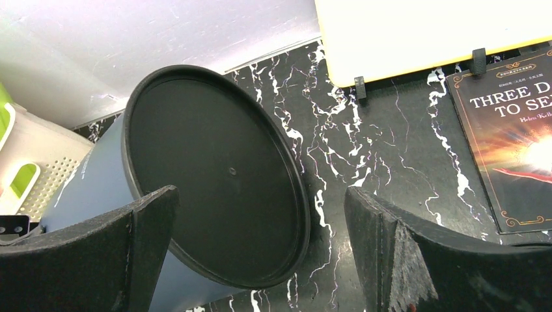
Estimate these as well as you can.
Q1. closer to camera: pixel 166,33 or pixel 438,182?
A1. pixel 438,182

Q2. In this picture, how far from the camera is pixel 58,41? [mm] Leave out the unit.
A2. 521

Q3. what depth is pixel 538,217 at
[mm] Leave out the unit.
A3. 292

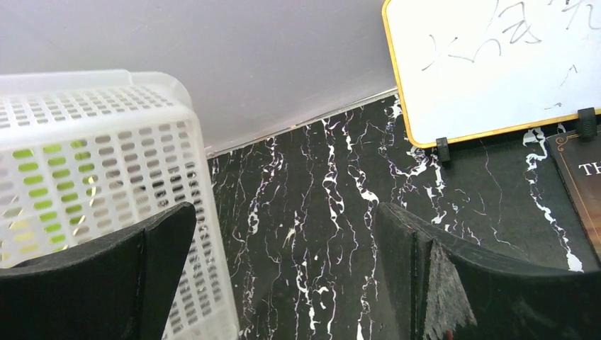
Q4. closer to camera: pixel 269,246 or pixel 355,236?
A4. pixel 355,236

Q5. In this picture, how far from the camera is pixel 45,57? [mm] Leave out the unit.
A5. 522

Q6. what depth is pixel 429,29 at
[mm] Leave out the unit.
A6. 393

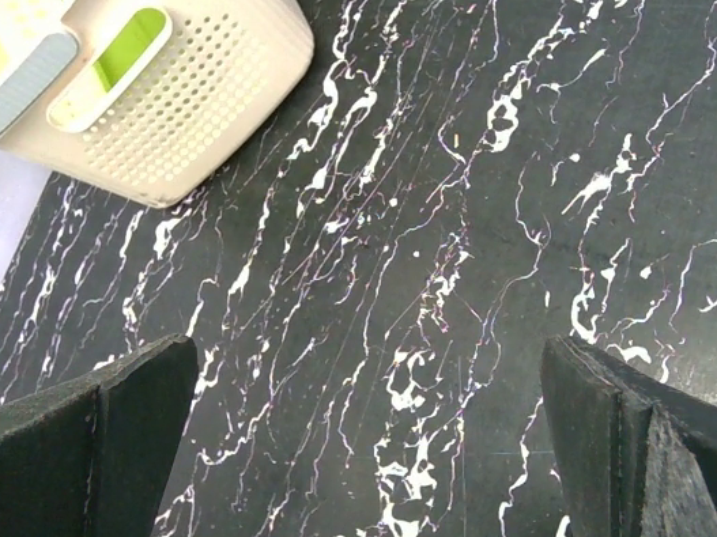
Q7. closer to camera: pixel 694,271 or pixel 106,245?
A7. pixel 694,271

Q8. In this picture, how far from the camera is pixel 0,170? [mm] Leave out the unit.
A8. 728

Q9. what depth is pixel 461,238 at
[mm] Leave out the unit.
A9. 405

